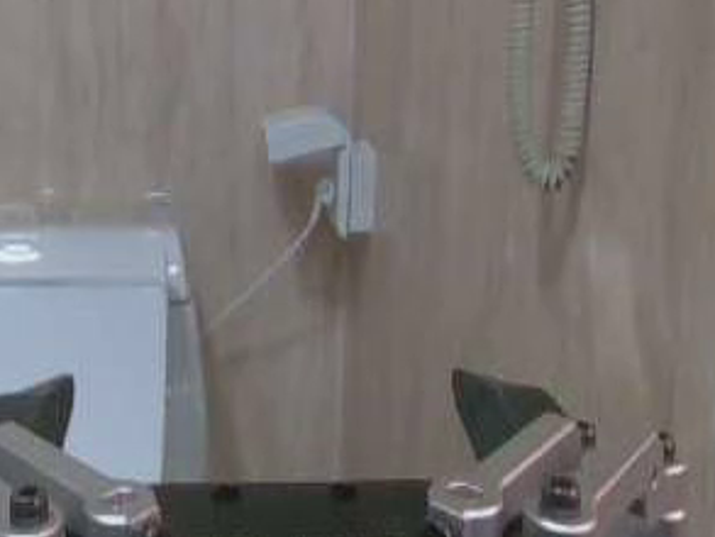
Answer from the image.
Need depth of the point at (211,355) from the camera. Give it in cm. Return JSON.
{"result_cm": 126.1}

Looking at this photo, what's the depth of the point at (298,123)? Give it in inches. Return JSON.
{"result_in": 44.1}

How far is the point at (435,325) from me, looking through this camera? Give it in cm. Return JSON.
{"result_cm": 91.4}

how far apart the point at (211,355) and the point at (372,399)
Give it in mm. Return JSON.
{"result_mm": 276}

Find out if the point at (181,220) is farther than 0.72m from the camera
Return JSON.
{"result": true}

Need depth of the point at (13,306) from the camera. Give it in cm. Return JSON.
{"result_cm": 84.8}

